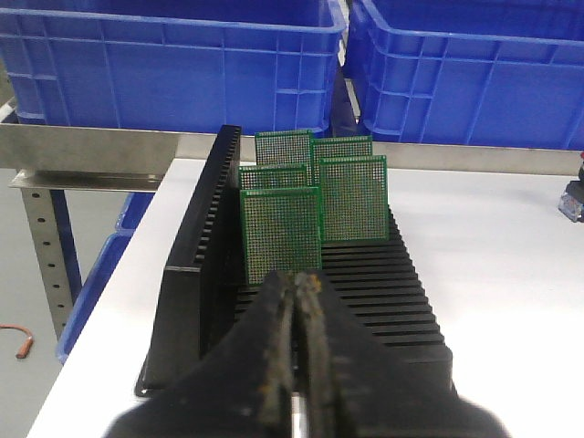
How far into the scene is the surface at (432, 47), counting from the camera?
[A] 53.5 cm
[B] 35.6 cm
[A]
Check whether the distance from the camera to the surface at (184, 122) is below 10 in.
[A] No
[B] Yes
[A]
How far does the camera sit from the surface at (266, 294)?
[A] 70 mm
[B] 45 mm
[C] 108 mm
[C]
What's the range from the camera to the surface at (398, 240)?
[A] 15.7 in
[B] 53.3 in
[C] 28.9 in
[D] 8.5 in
[A]
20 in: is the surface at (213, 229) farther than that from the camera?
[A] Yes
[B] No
[B]
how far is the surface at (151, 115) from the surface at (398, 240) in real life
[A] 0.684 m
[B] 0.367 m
[B]
